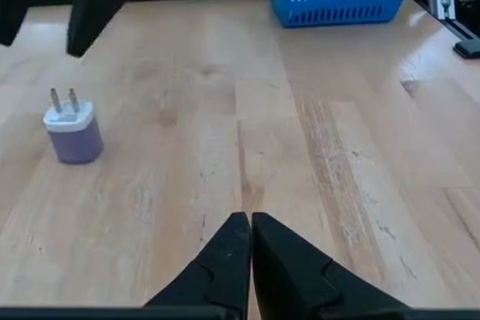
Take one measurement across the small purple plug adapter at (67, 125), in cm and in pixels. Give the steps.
True span ≈ 3.1 cm
Edges: (47, 130), (96, 119)
Span in the image = √((96 - 47)² + (130 - 119)²) = 50 px
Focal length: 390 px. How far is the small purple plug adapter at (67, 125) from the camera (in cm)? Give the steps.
Depth = focal length × true span / span in the image = 390 × 3.1 / 50 = 24.2 cm
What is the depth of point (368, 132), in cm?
27.6
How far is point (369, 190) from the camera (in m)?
0.230
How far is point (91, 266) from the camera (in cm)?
19.8
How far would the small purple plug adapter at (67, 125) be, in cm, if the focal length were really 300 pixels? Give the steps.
Depth = focal length × true span / span in the image = 300 × 3.1 / 50 = 18.6 cm
